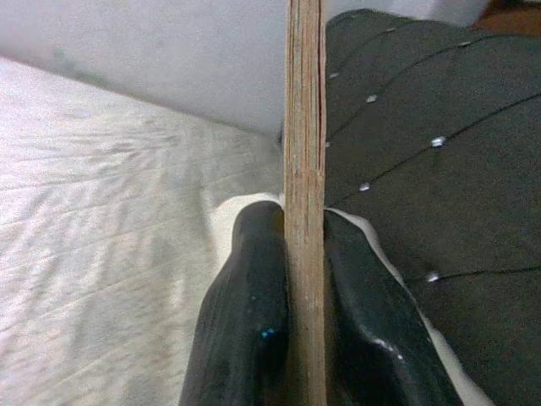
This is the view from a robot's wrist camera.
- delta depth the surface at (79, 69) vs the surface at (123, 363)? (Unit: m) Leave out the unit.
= 0.745
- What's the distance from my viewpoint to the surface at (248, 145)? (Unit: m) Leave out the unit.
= 1.261
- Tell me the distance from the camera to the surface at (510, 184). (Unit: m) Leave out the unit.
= 0.498
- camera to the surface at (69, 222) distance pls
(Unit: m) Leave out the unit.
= 0.623
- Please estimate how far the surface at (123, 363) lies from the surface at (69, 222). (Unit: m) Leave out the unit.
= 0.301
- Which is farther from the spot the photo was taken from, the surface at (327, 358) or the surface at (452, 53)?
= surface at (452, 53)
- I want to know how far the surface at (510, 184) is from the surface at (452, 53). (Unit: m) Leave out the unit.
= 0.327
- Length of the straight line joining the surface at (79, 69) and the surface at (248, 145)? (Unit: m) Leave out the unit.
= 0.644
